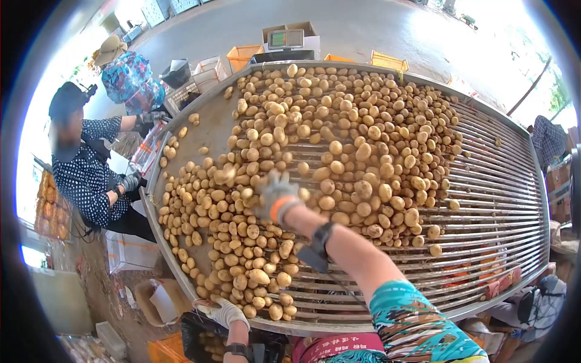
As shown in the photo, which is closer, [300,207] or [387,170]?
[300,207]

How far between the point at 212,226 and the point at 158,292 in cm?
121.1

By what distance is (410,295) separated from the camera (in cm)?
18.3

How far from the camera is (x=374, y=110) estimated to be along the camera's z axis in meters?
0.585

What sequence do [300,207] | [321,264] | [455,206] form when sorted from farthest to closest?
[455,206] → [300,207] → [321,264]

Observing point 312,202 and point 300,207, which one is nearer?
point 300,207

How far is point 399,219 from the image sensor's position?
469 millimetres

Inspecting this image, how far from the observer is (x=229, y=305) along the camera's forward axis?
413mm

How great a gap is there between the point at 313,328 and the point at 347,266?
257mm

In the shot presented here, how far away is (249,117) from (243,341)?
0.732 meters

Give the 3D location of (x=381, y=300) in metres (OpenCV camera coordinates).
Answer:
(0.105, 0.142, 0.197)

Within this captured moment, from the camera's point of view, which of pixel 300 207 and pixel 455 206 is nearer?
pixel 300 207

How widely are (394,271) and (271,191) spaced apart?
0.344m

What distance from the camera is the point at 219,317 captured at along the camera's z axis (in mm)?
393

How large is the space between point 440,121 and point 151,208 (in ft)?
4.034

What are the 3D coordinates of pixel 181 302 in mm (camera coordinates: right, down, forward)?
(-825, 762, 922)

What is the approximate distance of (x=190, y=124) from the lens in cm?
70.3

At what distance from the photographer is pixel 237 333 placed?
339mm

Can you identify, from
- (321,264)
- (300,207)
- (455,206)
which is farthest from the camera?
(455,206)

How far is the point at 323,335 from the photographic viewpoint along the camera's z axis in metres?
0.386

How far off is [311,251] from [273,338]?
19.44 inches

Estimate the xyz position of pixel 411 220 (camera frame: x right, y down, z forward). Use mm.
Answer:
(307, 78, 446)

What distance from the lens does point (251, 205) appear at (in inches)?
20.32
